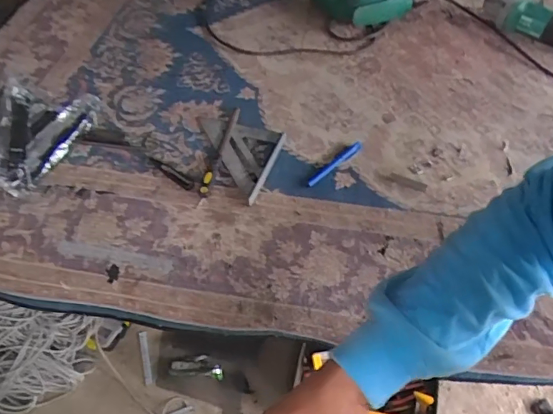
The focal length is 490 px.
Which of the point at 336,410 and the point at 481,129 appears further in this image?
the point at 481,129

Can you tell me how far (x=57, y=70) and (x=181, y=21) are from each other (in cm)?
31.4

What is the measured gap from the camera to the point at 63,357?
1379 millimetres

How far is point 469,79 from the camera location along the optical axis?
103.6cm

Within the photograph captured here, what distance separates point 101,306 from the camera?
73.7 cm

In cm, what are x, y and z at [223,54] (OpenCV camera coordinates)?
(-11.8, -33.8, 110.6)

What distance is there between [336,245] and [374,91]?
402 mm

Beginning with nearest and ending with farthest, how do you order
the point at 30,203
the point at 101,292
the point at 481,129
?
the point at 101,292
the point at 30,203
the point at 481,129

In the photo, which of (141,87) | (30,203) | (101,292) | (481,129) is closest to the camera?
(101,292)

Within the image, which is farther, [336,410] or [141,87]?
[141,87]

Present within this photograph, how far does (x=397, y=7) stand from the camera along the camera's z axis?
115.5 centimetres

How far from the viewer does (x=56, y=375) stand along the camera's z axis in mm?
1351

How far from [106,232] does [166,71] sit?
0.466m

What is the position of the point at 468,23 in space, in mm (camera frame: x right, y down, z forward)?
(451, -430, 1174)

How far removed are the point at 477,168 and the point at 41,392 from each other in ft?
4.180

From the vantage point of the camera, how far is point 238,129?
929mm

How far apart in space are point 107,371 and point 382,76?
1131mm

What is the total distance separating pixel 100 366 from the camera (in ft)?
4.722

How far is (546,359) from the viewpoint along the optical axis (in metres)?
0.644

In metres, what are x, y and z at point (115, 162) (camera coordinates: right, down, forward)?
(-0.292, -0.080, 0.893)

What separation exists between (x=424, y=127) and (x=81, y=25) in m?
0.837

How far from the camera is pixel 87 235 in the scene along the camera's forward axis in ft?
2.555

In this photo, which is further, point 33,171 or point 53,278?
point 33,171
